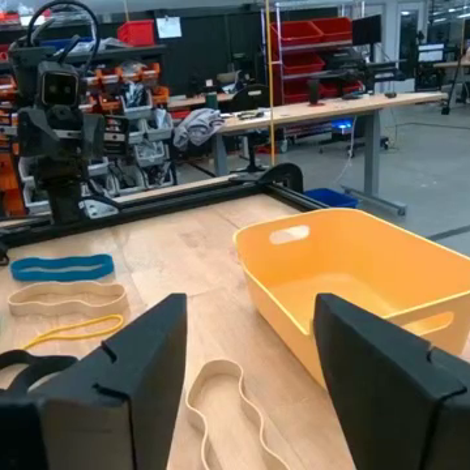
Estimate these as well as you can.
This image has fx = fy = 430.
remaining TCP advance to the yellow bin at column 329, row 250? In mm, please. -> 334 mm.
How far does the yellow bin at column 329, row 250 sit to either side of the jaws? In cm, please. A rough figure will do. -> Right 12 cm.
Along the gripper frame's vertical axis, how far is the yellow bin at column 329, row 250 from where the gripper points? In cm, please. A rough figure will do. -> Down 12 cm.
